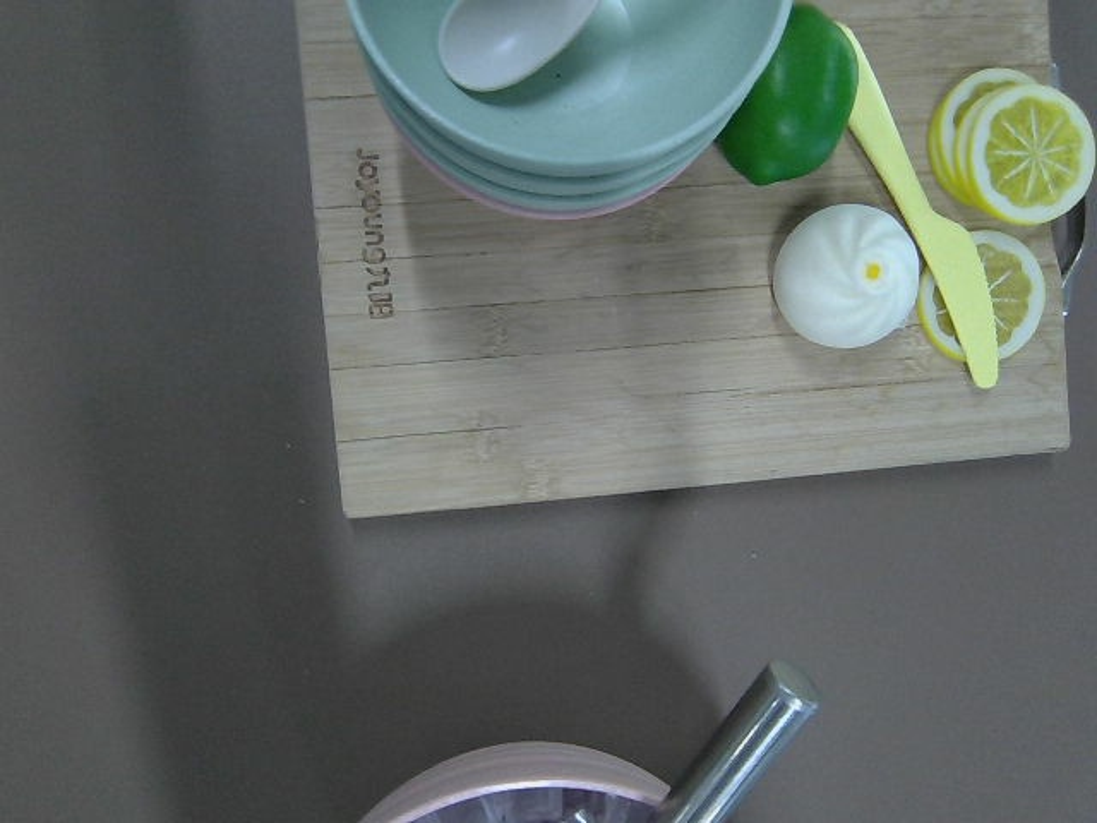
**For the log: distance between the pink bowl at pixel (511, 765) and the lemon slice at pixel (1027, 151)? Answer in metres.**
around 0.328 meters

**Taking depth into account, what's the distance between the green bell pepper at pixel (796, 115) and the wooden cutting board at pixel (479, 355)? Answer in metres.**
around 0.156 meters

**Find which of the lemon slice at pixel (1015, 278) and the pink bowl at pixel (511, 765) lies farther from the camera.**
the lemon slice

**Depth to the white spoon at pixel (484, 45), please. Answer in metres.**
around 0.269 meters

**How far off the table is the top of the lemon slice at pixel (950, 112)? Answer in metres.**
around 0.022 meters

